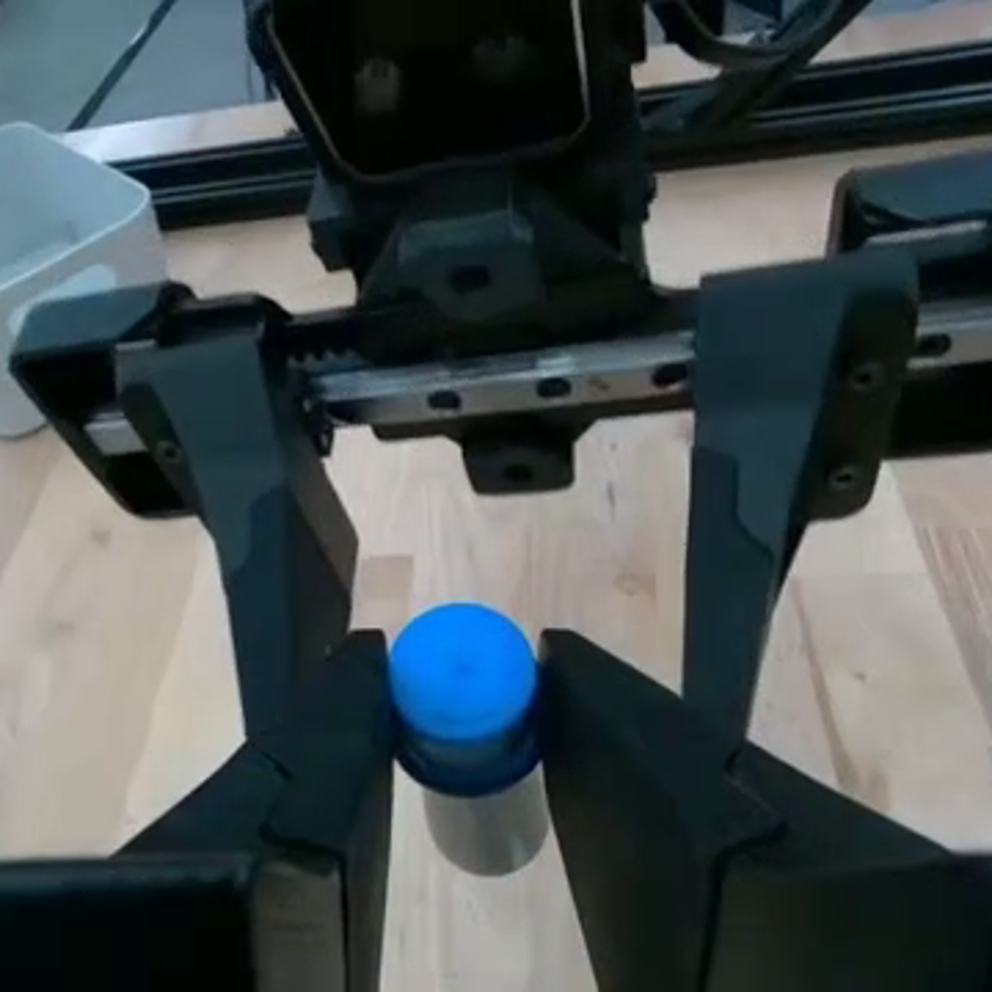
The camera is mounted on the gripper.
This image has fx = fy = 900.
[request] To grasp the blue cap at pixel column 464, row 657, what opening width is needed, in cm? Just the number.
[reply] 1.5
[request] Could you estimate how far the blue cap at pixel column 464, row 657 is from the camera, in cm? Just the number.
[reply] 9.6
